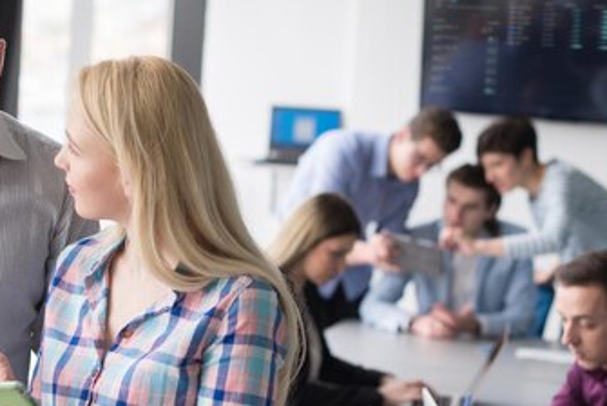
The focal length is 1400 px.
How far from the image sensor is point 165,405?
174 centimetres

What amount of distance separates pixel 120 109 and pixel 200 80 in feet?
18.6

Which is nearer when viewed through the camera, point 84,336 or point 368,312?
point 84,336

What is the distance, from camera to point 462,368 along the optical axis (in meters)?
4.46

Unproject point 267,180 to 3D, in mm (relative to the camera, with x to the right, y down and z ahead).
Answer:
(-191, -120, 7408)

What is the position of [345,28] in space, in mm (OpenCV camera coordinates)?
(216, -908, 7295)

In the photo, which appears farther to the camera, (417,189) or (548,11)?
(548,11)

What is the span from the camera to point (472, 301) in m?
5.31

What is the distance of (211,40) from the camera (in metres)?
7.38

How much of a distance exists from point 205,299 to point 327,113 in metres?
5.42

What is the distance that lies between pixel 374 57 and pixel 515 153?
2023mm

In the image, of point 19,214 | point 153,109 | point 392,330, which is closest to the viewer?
point 153,109

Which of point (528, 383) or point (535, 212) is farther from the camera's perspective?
point (535, 212)

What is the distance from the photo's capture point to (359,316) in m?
5.26

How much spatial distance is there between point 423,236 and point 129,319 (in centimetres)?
385

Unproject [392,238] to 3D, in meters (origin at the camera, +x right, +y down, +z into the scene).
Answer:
(0.32, 0.13, 5.01)

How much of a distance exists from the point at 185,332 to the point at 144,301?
105 mm

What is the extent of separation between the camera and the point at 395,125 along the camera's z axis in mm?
7149

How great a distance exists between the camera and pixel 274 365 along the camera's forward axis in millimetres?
1761

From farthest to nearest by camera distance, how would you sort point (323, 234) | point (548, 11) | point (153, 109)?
1. point (548, 11)
2. point (323, 234)
3. point (153, 109)

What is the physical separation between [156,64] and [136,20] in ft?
17.9

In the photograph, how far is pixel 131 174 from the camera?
177cm

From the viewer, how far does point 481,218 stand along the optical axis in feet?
17.4
